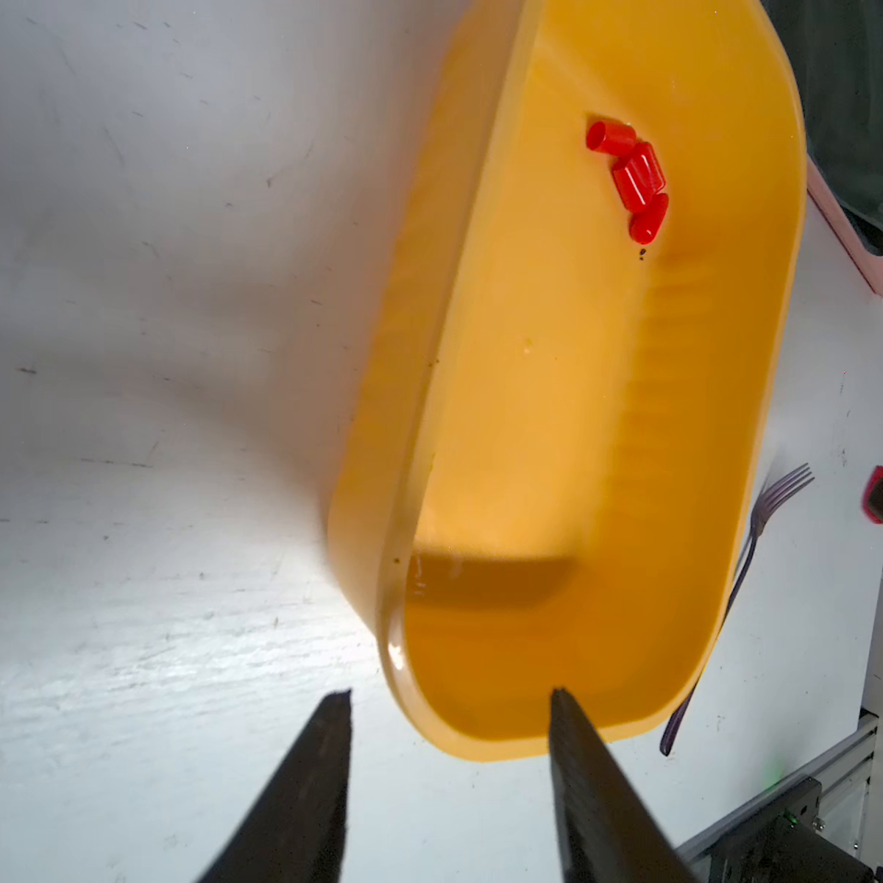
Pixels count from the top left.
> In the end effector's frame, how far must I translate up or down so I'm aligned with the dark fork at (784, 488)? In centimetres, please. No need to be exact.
12 cm down
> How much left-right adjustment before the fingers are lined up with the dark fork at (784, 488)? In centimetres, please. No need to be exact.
26 cm right
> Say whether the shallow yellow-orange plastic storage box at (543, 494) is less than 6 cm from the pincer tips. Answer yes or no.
no
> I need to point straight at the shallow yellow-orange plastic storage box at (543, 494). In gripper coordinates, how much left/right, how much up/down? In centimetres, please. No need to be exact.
4 cm right / 3 cm down
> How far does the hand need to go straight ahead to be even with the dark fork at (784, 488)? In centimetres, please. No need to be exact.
26 cm
